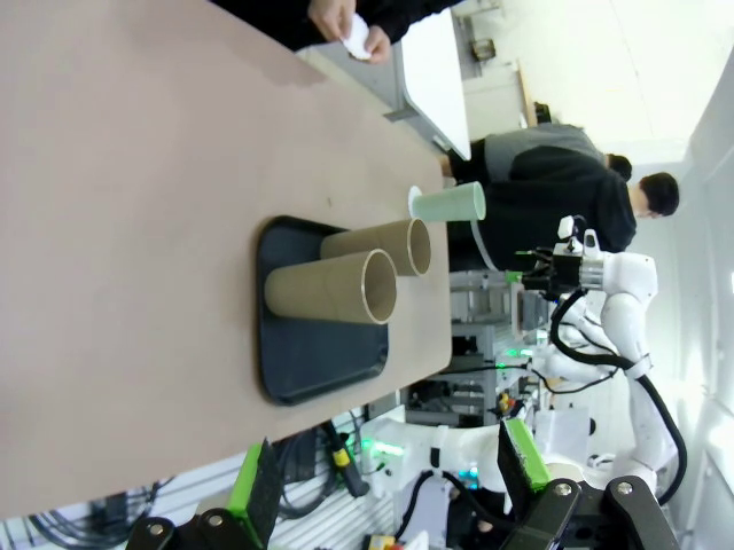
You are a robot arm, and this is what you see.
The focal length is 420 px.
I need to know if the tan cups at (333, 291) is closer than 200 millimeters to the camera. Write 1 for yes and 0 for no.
0
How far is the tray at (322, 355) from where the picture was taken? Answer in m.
0.641 meters
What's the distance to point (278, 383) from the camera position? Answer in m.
0.547 meters
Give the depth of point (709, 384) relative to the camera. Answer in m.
2.696 meters
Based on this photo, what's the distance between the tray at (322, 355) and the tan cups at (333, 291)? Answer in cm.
20.3 centimeters
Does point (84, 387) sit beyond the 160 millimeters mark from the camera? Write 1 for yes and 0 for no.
1
